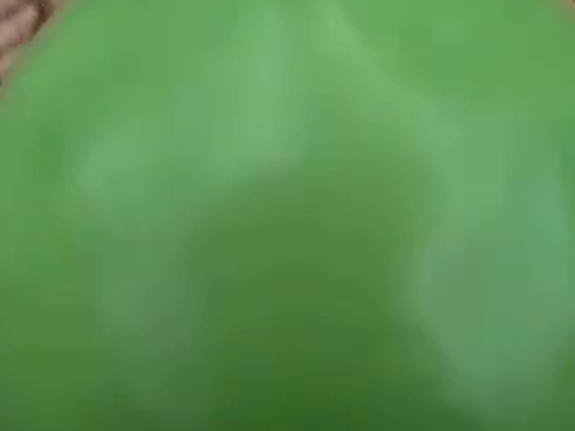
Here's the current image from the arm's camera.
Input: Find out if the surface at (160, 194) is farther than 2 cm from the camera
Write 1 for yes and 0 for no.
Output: 1
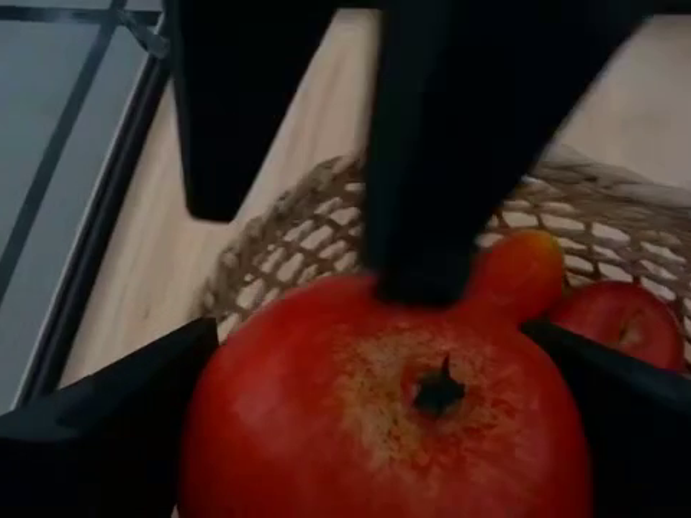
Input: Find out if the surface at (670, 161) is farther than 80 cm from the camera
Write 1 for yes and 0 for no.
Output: 0
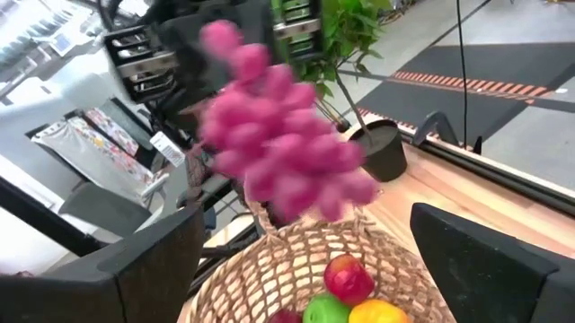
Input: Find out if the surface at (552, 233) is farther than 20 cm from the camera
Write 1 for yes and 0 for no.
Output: 1
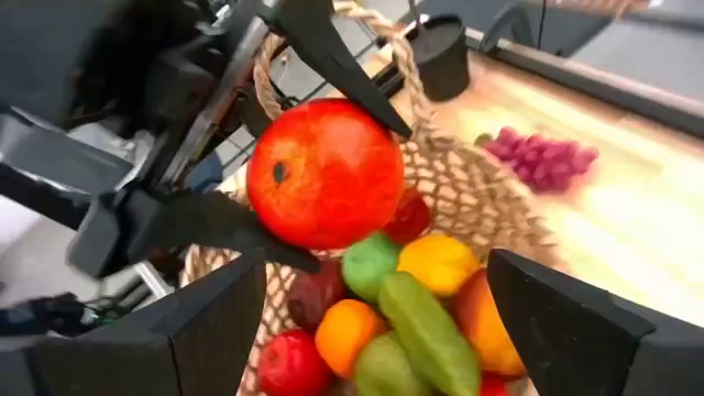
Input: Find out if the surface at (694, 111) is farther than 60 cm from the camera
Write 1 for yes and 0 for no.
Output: 0
